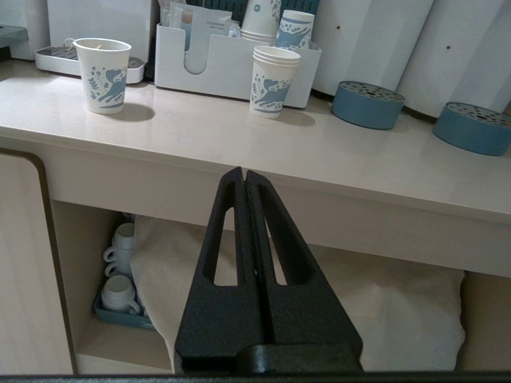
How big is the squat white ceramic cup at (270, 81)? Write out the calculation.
Physical size ≈ 11.2 cm
Edges: (261, 116), (279, 48)
Size in pixels = √((279 − 261)² + (116 − 48)²) = 70 px
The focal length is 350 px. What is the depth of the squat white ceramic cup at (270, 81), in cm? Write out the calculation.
Depth = focal length × physical size / size in pixels = 350 × 11.2 / 70 = 56.0 cm
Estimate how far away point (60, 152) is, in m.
0.444
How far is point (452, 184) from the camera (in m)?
0.470
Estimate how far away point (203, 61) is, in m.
0.604
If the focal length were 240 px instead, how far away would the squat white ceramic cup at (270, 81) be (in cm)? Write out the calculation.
Depth = focal length × physical size / size in pixels = 240 × 11.2 / 70 = 38.4 cm
